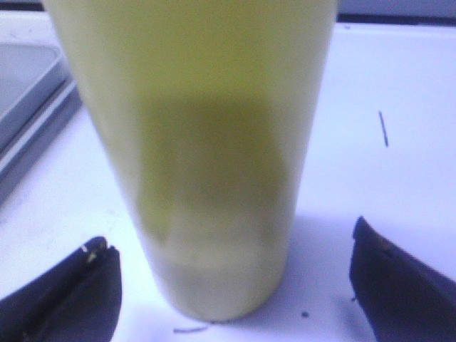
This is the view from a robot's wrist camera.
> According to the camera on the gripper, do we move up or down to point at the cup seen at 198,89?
up
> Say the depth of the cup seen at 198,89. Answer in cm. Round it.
approximately 7 cm
